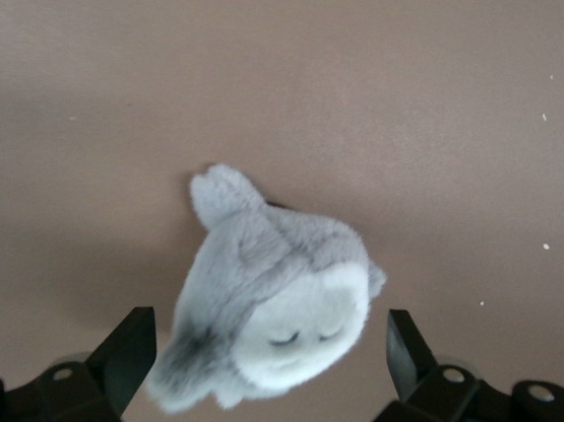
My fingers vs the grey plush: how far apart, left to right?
Right: 0.1 centimeters

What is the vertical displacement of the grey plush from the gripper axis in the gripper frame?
Up: 1.5 centimeters

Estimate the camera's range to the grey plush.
About 15.9 centimeters

